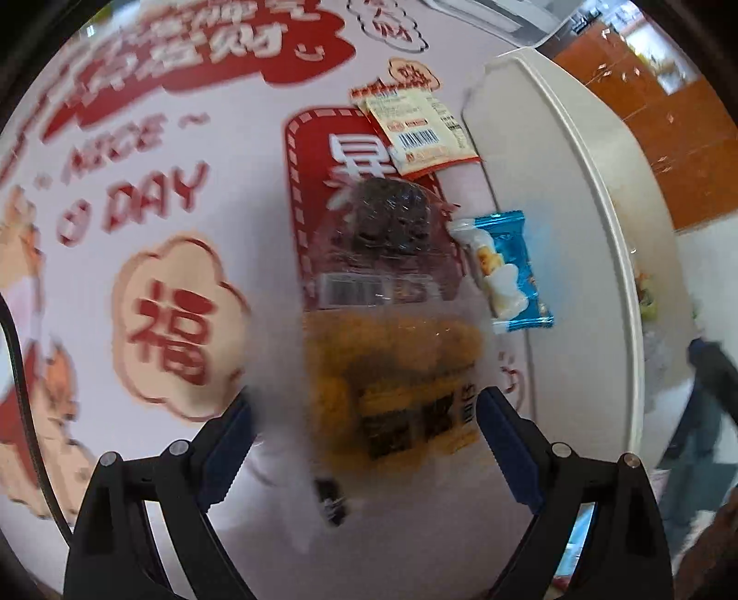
pixel x=416, y=240 depth estimate: 0.15 metres
pixel x=535, y=109 camera distance: 0.11 metres
closer to viewer pixel x=154, y=387 vs pixel x=443, y=237: Pixel x=154, y=387
pixel x=514, y=367 observed depth: 0.16 metres
pixel x=347, y=225 z-depth: 0.14 metres
depth to pixel x=497, y=439: 0.09 metres
pixel x=514, y=367 / pixel x=535, y=109 distance: 0.16 metres
dist pixel x=154, y=387 to pixel x=347, y=225: 0.13 metres
